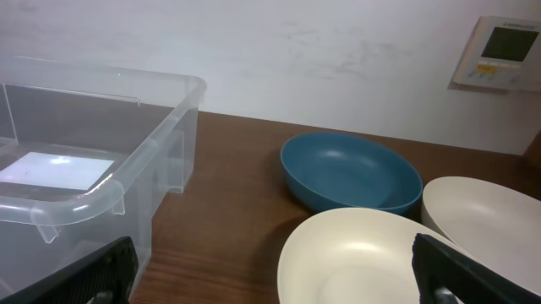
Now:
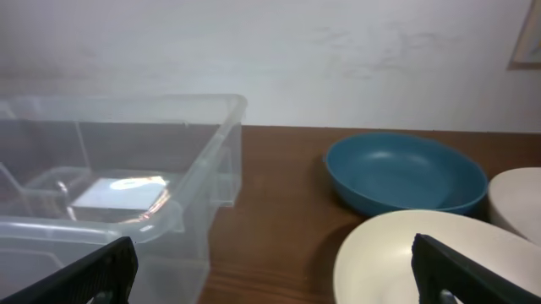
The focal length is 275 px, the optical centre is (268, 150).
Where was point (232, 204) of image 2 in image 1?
[181, 190]
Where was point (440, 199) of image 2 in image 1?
[382, 199]
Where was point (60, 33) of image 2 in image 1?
out of view
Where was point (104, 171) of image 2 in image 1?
[35, 145]
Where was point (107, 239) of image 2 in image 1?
[31, 217]
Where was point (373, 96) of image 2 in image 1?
[331, 97]
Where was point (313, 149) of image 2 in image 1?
[269, 143]
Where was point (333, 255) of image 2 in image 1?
[280, 247]
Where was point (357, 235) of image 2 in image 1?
[305, 228]
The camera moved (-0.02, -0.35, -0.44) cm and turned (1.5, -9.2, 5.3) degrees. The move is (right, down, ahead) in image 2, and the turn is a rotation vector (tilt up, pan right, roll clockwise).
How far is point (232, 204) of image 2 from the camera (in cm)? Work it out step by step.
In image 1: (181, 190)
Lens distortion: small
Without the rotation = (181, 190) rotated by (-1.5, 9.2, -5.3) degrees = (231, 201)
Disparity in y = 201 - 204 = -3 px, too small to triangulate
Depth ≈ 38.4 cm
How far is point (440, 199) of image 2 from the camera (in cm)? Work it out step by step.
In image 1: (382, 199)
Lens distortion: small
Without the rotation = (382, 199) rotated by (-1.5, 9.2, -5.3) degrees = (444, 197)
Disparity in x = 444 - 440 = 4 px, too small to triangulate
Depth ≈ 35.7 cm
